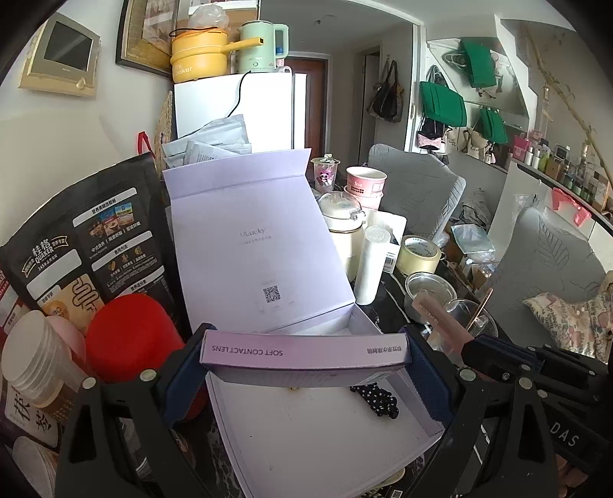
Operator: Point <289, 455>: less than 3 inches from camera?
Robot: no
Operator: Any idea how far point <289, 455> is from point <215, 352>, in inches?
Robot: 8.7
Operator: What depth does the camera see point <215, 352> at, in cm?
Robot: 8.3
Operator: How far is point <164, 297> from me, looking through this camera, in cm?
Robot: 26.4
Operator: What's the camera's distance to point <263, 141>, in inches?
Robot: 32.5
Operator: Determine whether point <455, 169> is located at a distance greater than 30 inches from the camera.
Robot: yes
